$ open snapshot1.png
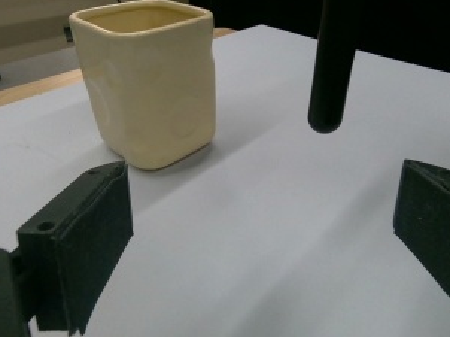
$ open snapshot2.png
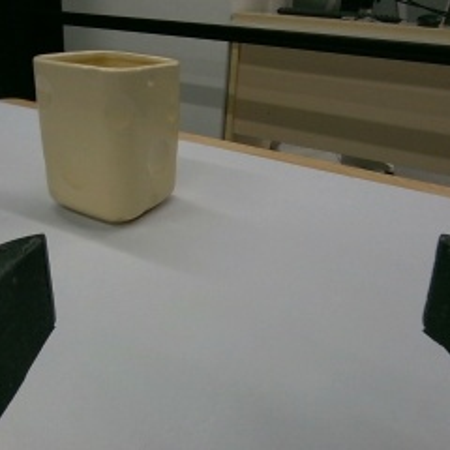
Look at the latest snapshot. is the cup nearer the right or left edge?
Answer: Left.
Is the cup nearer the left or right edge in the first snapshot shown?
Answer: Left.
